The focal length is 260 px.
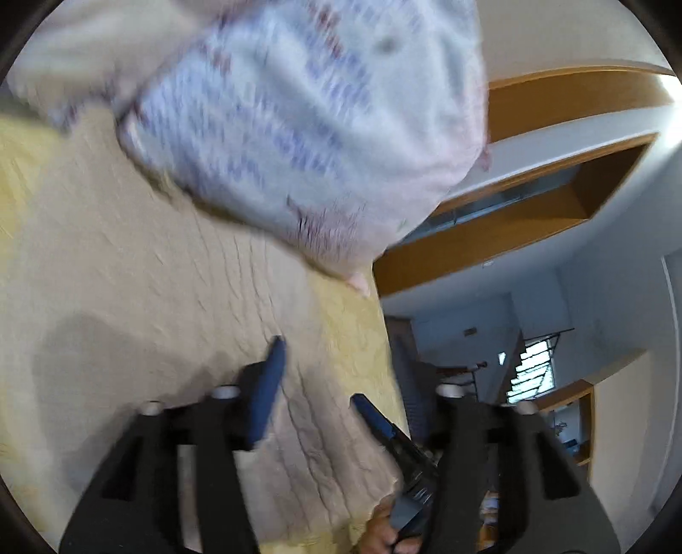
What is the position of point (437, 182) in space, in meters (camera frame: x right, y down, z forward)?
(0.124, -0.122, 0.300)

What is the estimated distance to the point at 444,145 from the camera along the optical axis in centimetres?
25.8

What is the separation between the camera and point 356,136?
194 mm

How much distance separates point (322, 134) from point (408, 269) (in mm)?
1579

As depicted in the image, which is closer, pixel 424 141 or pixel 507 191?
pixel 424 141

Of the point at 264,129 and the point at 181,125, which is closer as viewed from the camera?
the point at 181,125

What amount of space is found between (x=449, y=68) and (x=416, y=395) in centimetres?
28.8

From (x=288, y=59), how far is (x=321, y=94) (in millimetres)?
38

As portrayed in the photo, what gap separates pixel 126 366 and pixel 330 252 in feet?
0.806

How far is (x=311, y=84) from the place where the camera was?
0.149 metres

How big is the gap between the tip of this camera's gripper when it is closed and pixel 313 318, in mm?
173

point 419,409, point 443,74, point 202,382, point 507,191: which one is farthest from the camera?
point 507,191

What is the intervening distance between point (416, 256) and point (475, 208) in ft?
1.678

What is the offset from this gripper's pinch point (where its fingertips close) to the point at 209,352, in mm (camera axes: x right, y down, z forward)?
(-91, 17, 32)

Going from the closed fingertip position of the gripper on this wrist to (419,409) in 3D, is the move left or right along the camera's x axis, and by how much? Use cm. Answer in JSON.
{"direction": "right", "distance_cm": 2.5}

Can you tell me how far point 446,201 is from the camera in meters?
0.687

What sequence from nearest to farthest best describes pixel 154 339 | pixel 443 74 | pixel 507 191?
1. pixel 154 339
2. pixel 443 74
3. pixel 507 191

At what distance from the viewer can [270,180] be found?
194 millimetres

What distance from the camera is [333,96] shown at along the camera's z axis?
16.2 cm

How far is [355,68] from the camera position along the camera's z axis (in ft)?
0.505

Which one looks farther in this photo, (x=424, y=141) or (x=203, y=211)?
(x=424, y=141)

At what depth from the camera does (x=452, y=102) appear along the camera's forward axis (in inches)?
8.63

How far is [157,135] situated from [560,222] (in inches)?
77.92

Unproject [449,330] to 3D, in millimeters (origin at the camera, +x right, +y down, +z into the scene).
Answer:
(1890, 897, 4185)

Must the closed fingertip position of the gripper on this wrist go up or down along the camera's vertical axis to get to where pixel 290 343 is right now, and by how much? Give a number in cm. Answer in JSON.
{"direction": "down", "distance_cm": 2.8}

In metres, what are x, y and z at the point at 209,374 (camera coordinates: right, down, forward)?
(-0.089, 0.066, 0.156)

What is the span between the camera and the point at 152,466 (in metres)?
0.042
